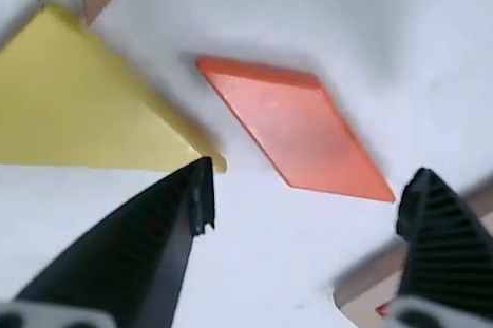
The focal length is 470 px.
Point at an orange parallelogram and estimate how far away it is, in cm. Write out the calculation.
Position in the image: (296, 127)
Endpoints: (264, 152), (332, 100)
Size in pixels = sqrt((332 - 264)**2 + (152 - 100)**2) = 86 px
Real size ~ 2.9 cm
Distance from the camera = focal length * real size / size in pixels = 470 * 2.9 / 86 = 15.8 cm
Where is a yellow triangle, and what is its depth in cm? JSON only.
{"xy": [59, 111], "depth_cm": 14.4}
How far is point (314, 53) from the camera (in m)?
0.149
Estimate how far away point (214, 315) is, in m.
0.212
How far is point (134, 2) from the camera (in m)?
0.135
